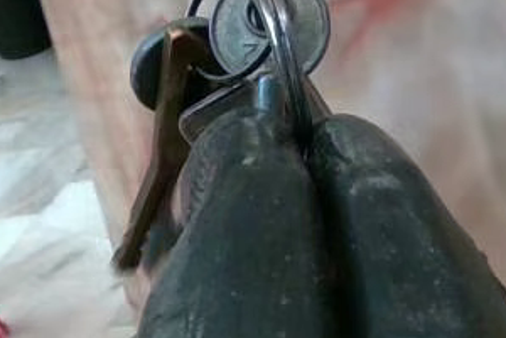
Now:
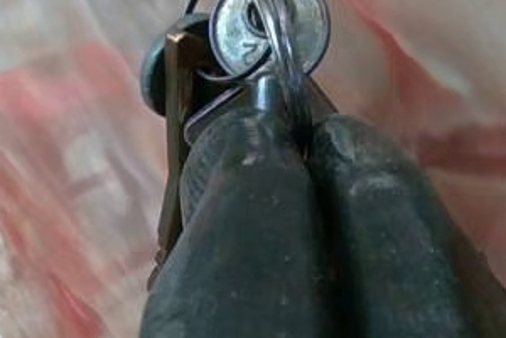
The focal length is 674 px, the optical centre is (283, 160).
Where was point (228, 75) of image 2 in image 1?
moved
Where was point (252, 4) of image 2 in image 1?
moved
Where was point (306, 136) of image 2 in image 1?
on the gripper
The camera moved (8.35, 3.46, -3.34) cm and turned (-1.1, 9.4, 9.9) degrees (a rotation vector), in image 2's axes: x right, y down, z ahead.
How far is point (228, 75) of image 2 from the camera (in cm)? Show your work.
In image 1: it moved, so can't triangulate
Estimated depth: about 11.5 cm
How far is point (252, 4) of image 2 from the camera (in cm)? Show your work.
In image 1: it moved, so can't triangulate
Estimated depth: about 11.5 cm
